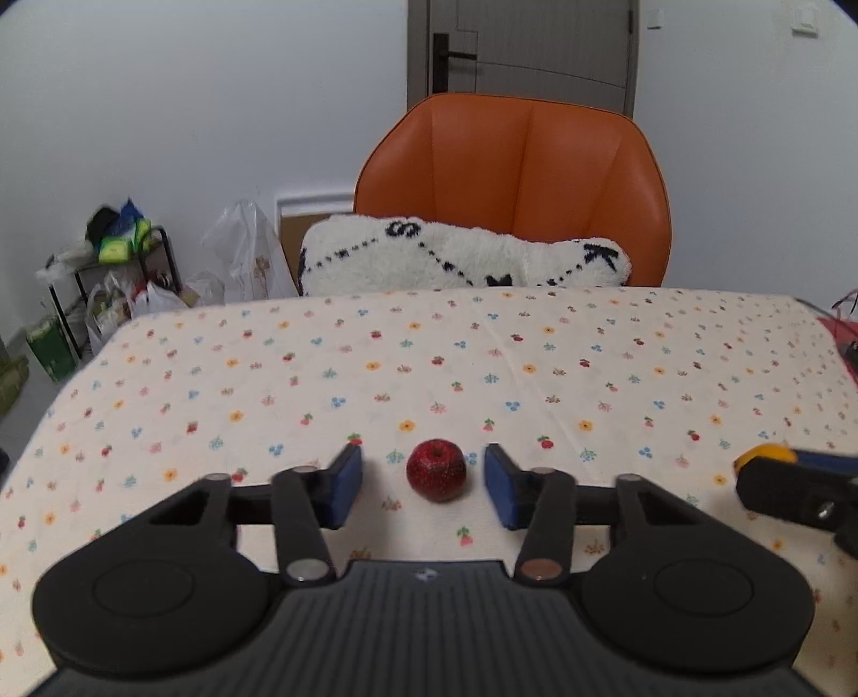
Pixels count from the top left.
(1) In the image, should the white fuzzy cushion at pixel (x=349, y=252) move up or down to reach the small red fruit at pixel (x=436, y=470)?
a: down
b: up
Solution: a: down
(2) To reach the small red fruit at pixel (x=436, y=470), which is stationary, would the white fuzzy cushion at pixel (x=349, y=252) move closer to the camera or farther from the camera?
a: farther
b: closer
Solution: b: closer
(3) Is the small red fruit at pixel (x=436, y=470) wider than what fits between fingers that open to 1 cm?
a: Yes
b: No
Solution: a: Yes
